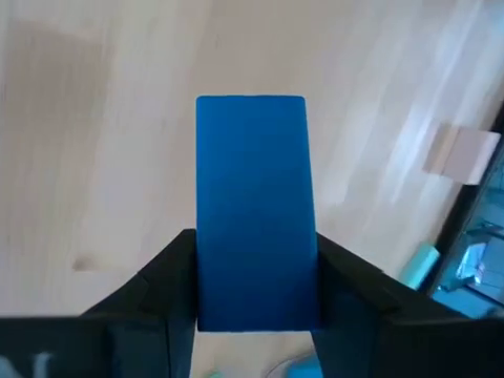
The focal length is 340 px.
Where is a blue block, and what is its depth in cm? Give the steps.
Pixel: (254, 210)
Edge pixels: (254, 96), (258, 331)
Span in the image = √((258 - 254)² + (331 - 96)²) = 235 px
Real span ≈ 6.0 cm
Depth = focal length × real span / span in the image = 340 × 6.0 / 235 = 8.7 cm
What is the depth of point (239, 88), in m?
0.22
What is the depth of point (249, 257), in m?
0.08
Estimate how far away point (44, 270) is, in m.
0.19
